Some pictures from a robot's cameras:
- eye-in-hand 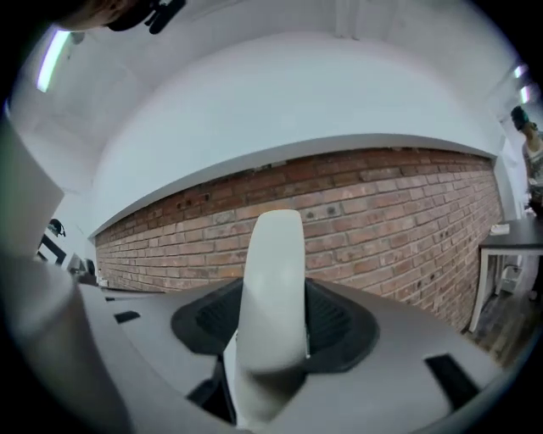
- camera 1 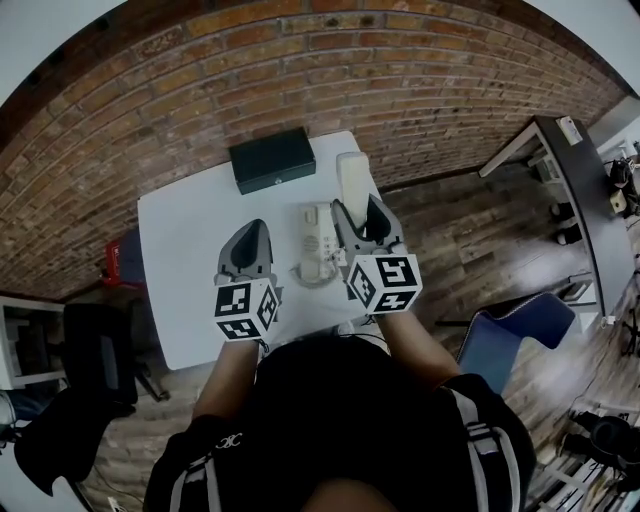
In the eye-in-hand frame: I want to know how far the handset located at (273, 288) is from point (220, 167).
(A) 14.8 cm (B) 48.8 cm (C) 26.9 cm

B

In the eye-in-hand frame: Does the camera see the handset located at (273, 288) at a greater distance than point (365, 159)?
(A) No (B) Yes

A

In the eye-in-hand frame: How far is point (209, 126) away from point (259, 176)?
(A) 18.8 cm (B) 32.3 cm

B

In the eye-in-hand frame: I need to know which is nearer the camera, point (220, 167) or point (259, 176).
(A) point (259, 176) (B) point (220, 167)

B

